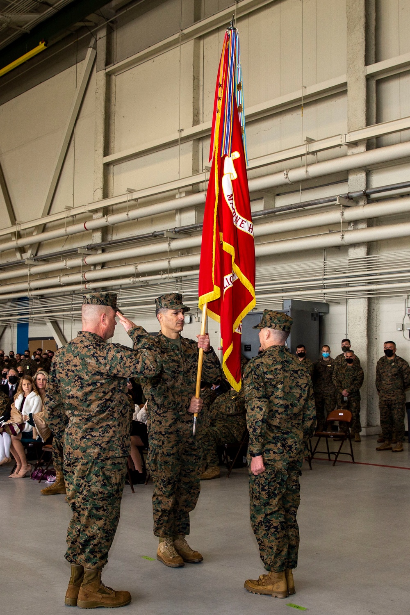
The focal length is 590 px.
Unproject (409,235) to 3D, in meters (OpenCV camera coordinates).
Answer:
(3.09, -1.09, 8.88)

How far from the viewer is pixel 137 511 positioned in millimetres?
5281

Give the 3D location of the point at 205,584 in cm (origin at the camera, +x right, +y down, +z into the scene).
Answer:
(0, 165, 351)

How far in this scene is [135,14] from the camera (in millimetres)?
14602

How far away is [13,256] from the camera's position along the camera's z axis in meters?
18.6

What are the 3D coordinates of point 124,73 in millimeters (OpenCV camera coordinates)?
(-2056, -5939, 14938)

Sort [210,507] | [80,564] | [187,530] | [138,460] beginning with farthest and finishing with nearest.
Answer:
1. [138,460]
2. [210,507]
3. [187,530]
4. [80,564]

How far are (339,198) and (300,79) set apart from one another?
3038mm

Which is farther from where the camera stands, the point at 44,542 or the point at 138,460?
the point at 138,460

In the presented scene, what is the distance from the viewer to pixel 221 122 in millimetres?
4250

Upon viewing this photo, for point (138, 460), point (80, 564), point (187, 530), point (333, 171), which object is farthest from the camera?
point (333, 171)

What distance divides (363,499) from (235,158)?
3.55 m

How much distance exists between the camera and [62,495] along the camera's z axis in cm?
600

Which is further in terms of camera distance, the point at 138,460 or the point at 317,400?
the point at 317,400

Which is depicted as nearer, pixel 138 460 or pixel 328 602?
pixel 328 602

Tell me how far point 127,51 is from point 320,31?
5.82 metres

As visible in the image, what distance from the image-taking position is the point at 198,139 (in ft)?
43.1

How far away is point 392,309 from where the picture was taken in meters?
9.97

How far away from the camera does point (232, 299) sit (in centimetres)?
400

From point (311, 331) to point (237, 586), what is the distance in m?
7.36

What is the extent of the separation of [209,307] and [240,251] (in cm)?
44

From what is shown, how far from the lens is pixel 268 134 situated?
39.1 feet

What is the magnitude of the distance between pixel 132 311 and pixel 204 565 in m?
11.0
